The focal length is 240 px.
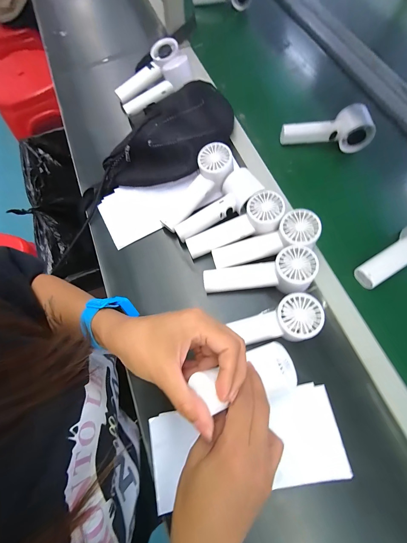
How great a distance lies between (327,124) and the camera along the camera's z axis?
0.432 metres

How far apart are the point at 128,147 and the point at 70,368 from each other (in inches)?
14.36

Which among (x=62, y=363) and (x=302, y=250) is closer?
(x=62, y=363)

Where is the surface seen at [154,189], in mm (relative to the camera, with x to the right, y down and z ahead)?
(-89, -149, 440)

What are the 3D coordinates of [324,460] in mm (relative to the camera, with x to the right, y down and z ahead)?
(143, 223, 287)

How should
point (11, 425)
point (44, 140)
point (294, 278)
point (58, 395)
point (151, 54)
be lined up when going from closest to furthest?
point (11, 425)
point (58, 395)
point (294, 278)
point (151, 54)
point (44, 140)

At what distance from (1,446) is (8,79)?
1542mm

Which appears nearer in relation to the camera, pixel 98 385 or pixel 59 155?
pixel 98 385

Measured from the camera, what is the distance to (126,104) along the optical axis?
502mm

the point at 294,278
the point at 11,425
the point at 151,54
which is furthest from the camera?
the point at 151,54

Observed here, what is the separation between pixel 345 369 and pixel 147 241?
1.168ft

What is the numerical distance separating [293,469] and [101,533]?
215 millimetres

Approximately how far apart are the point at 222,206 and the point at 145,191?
0.156 meters

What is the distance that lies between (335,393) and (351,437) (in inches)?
2.04

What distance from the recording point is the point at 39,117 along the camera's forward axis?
3.553ft

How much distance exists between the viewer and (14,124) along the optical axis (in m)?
1.104

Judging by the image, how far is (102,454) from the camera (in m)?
0.212

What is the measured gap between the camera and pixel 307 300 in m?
0.301

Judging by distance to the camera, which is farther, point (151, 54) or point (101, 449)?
point (151, 54)

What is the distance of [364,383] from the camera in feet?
1.054

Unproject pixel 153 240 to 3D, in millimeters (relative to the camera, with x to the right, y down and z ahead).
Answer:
(-86, -53, 415)

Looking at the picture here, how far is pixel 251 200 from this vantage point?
35.8 cm

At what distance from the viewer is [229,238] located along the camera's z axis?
1.240ft
